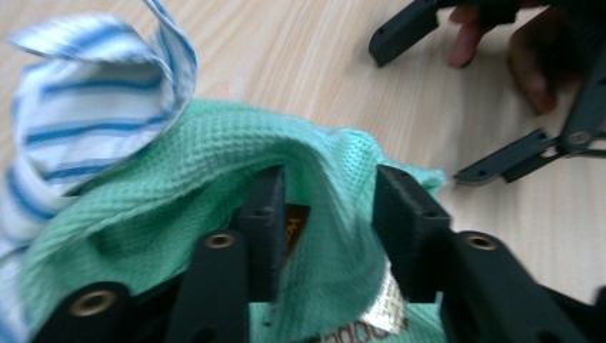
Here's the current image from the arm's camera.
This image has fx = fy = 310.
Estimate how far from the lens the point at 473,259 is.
6.3 cm, roughly.
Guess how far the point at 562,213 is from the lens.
Estimated at 16.3 cm.
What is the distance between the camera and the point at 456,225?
I'd say 15.0 cm.
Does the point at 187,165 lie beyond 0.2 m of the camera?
No.
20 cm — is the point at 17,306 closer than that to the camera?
Yes.
